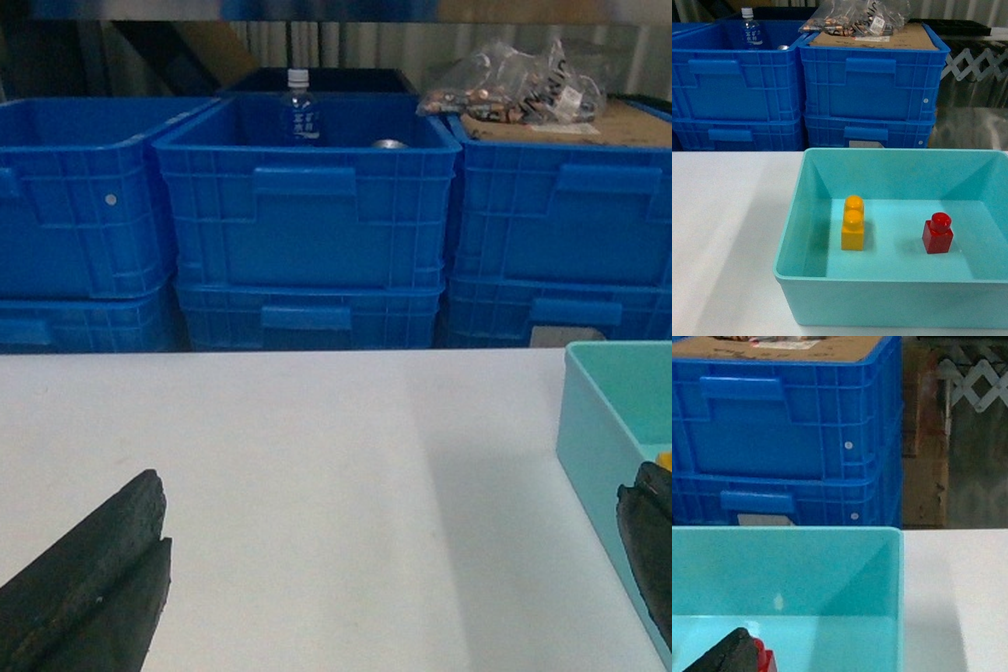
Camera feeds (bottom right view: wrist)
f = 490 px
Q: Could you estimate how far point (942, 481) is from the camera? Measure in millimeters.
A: 1110 mm.
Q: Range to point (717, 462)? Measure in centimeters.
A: 70.9 cm.
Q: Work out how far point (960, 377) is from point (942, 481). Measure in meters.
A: 0.511 m.
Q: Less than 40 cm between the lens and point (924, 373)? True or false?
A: False.
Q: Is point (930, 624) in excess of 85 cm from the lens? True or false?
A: False.
